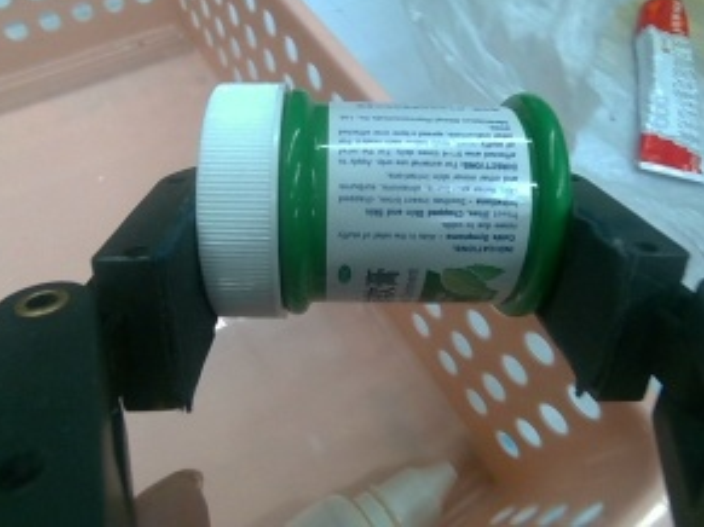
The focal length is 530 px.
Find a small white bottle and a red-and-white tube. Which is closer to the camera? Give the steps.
Small white bottle: at (400, 504), depth: about 14.5 cm
Red-and-white tube: at (671, 158), depth: about 24.4 cm
Comparison: 14.5 < 24.4
Closer to the camera: small white bottle
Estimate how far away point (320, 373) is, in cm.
18.7
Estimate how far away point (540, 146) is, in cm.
7.4
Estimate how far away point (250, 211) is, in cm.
7.0
